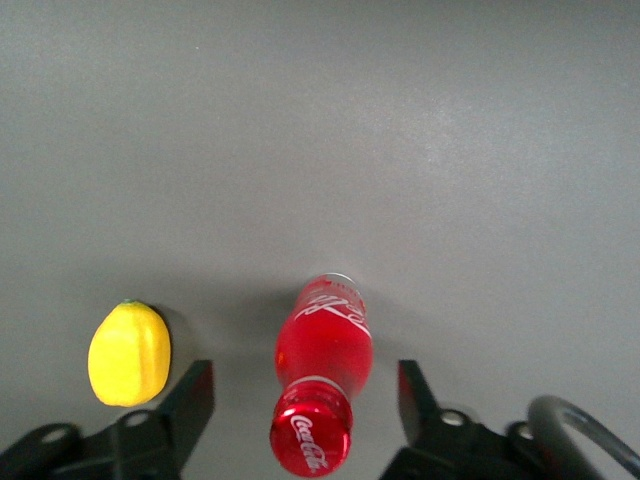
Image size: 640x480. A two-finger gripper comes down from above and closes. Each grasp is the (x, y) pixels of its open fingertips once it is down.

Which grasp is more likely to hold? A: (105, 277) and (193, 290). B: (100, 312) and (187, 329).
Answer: B

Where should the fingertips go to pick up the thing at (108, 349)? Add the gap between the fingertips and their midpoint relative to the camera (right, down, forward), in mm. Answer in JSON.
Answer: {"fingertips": [[86, 340], [196, 353]], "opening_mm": 87, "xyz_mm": [-143, 83, 297]}

